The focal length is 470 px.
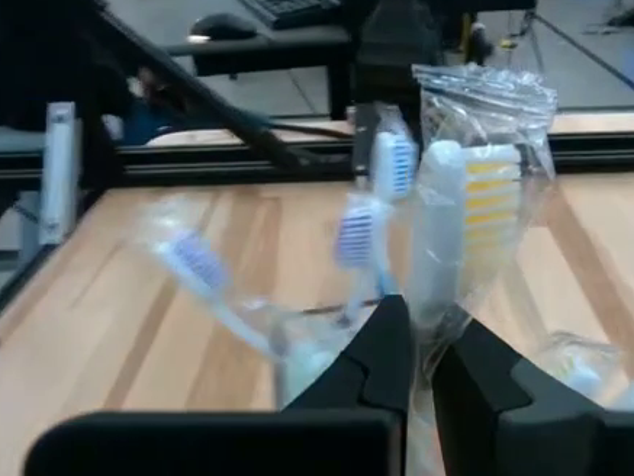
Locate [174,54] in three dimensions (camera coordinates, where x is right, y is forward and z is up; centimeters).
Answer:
(-24.9, 86.7, 32.6)

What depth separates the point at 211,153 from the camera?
61.5 centimetres

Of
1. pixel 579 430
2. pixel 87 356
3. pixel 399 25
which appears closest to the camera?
pixel 579 430

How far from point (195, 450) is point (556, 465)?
0.106 ft

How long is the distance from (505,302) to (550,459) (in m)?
0.364

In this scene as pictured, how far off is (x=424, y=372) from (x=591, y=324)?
325 millimetres

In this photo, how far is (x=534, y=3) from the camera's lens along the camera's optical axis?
88.6 cm

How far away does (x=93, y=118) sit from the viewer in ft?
1.819

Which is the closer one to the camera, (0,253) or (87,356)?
(87,356)

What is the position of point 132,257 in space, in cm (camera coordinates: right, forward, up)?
(-17.8, 48.4, -1.9)

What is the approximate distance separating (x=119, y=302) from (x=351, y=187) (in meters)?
0.268

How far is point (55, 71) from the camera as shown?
1.696 feet

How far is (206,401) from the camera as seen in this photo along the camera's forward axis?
33.8cm

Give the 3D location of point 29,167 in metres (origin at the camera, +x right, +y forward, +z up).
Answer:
(-0.356, 0.632, 0.088)

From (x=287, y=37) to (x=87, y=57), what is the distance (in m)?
0.454

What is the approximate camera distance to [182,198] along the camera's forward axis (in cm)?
56.6

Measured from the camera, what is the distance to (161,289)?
0.439 m

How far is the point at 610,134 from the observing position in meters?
0.566

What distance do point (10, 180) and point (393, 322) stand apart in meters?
0.646

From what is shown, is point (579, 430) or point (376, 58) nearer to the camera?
point (579, 430)

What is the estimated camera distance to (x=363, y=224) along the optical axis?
0.592 feet

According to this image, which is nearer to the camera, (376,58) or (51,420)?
(51,420)

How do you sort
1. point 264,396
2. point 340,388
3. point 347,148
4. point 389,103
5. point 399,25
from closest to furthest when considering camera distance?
1. point 340,388
2. point 264,396
3. point 399,25
4. point 389,103
5. point 347,148
